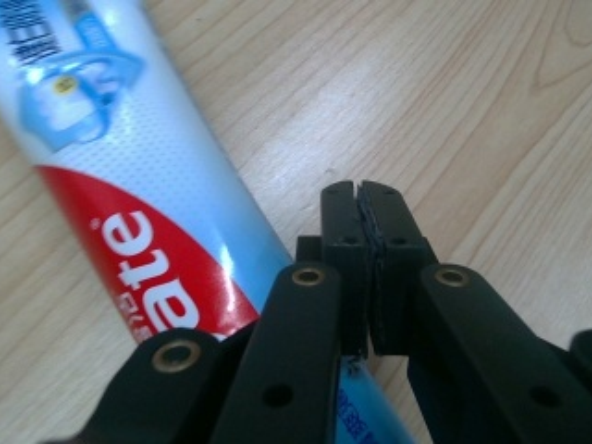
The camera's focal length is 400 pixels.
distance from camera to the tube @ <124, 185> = 9.8 cm
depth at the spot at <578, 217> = 12.4 cm
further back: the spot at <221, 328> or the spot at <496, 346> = The spot at <221, 328>
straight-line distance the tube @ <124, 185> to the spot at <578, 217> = 13.6 cm
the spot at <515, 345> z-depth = 5.5 cm
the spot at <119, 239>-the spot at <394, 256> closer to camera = The spot at <394, 256>
